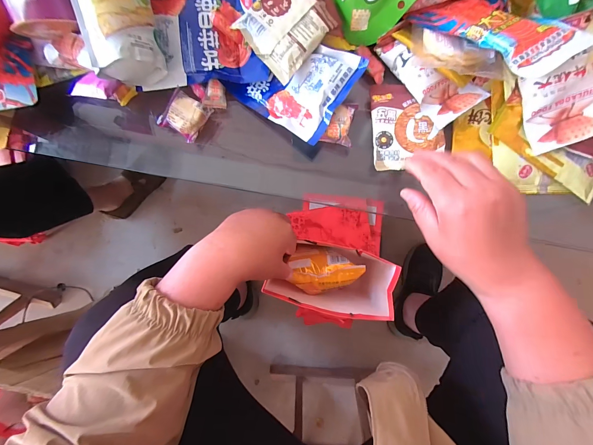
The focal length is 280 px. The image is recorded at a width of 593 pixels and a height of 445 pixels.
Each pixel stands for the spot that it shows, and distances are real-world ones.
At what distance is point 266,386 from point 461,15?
34.76 inches

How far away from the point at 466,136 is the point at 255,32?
0.926ft

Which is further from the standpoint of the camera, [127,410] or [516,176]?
[516,176]

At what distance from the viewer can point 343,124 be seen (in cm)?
32.9

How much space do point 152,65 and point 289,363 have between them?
0.76 metres

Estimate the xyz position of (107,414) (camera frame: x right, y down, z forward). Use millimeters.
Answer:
(-158, 161, 231)

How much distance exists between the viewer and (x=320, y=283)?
0.45 metres

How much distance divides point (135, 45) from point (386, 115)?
0.28 m

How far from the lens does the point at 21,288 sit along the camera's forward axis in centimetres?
87.4

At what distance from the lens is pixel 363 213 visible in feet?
2.12

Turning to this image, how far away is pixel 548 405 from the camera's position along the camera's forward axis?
0.763ft

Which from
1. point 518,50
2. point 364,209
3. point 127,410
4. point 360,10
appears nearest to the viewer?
point 127,410

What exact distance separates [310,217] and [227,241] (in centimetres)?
39.3

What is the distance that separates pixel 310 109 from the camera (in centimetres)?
32.7

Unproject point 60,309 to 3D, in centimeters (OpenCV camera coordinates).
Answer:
(-71.1, 26.1, 82.8)

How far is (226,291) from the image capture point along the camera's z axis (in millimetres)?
277

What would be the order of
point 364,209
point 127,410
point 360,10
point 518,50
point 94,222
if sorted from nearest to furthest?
point 127,410
point 518,50
point 360,10
point 364,209
point 94,222

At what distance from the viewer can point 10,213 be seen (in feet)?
2.23

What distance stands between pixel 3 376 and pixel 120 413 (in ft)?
1.25

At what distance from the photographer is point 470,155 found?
26.2 centimetres

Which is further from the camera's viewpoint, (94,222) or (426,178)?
(94,222)

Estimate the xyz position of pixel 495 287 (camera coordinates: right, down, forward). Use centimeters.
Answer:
(18.2, 5.9, 25.2)

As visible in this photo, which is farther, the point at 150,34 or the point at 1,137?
the point at 1,137
